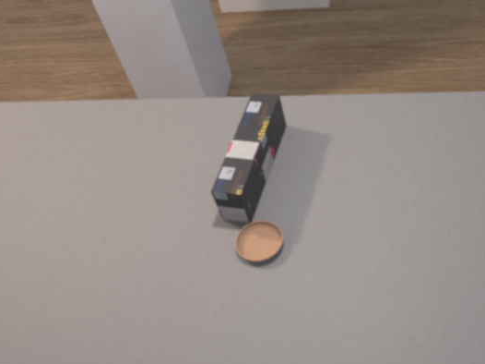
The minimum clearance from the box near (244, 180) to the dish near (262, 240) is 0.4 in.
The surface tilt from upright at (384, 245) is 90°.
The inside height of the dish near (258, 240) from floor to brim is 0.4 in.
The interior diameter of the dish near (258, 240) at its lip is 3.1 in.
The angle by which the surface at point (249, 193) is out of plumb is 0°.
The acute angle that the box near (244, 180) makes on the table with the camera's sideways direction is 72°.
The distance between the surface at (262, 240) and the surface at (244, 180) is 4.3 in.
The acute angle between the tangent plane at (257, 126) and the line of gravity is 90°.
